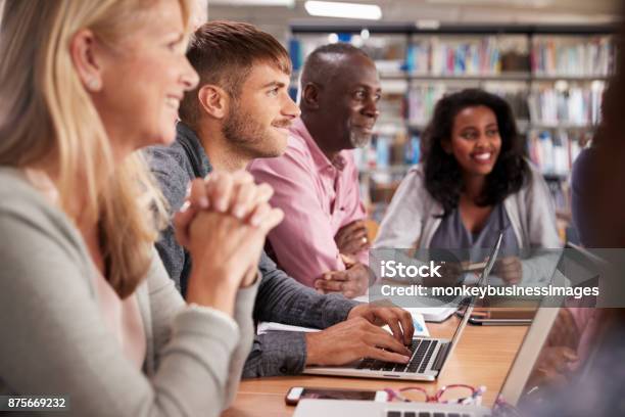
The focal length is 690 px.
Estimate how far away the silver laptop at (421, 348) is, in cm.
131.2
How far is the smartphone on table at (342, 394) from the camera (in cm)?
115.1
